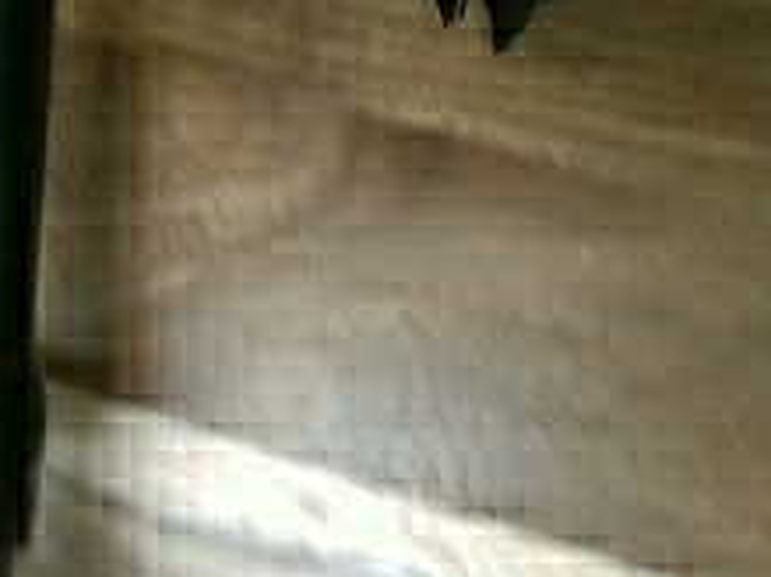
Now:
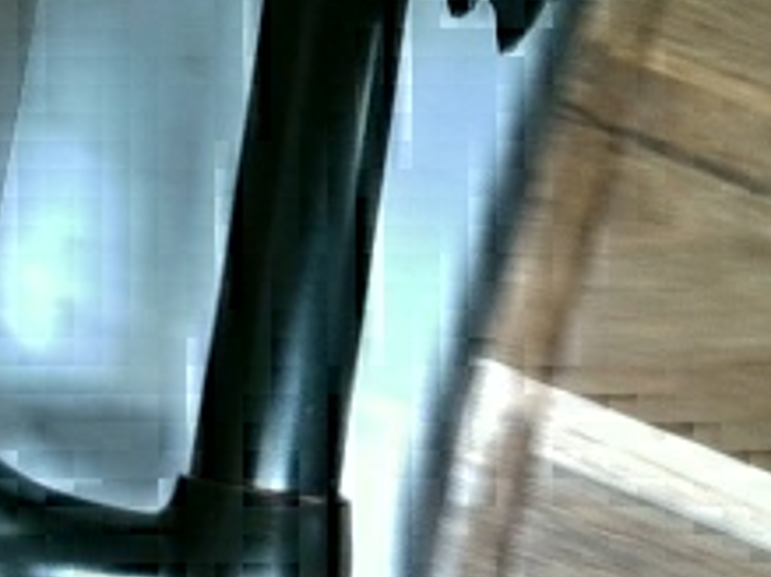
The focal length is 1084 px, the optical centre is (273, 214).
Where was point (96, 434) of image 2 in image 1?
out of view
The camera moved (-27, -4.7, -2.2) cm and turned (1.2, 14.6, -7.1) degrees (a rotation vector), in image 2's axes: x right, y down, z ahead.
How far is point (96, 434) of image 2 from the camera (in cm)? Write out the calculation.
Match in image 1: out of view, so can't triangulate
Depth ≈ 22.0 cm
